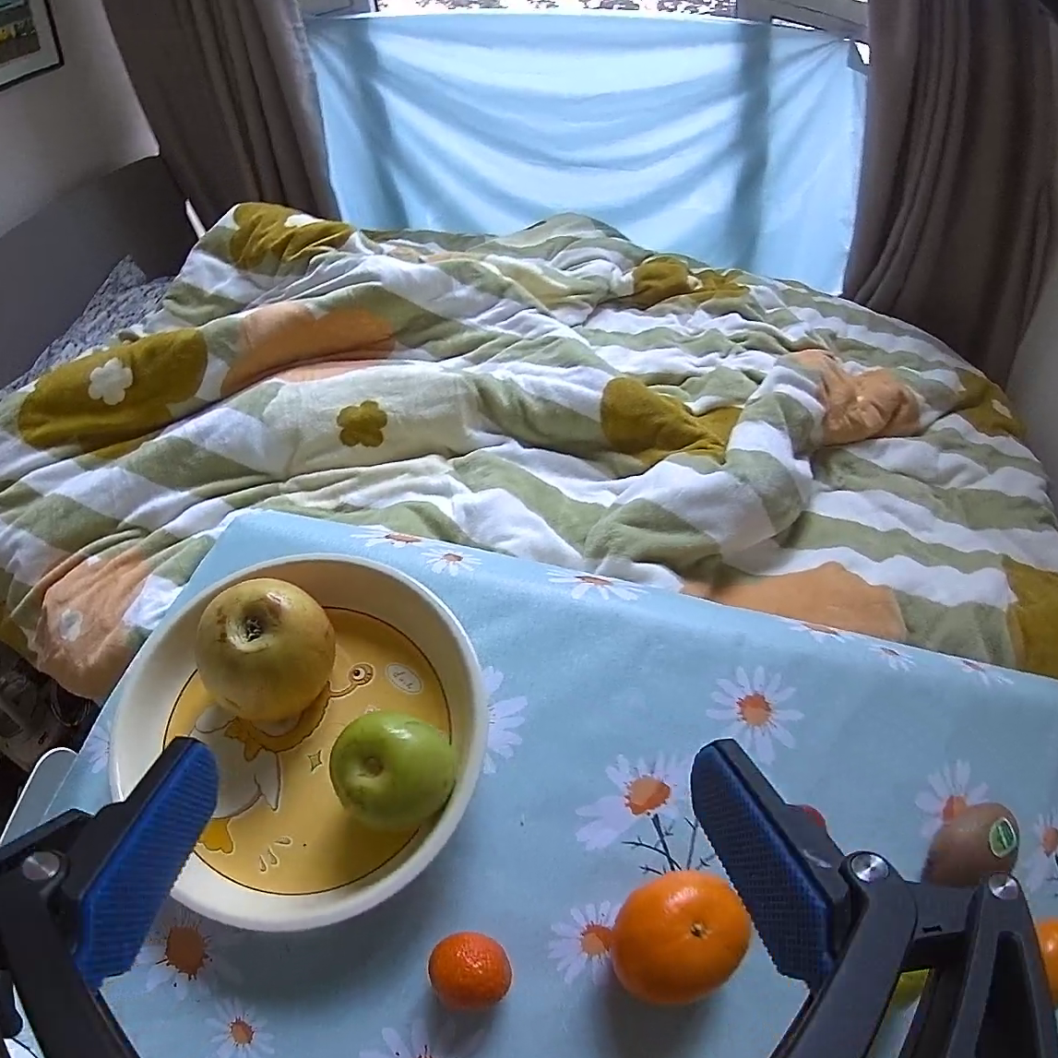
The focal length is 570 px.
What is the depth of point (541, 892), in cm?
22.7
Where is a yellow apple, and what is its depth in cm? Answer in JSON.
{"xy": [264, 648], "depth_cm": 25.1}
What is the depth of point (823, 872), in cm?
6.4
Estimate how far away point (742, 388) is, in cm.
67.9
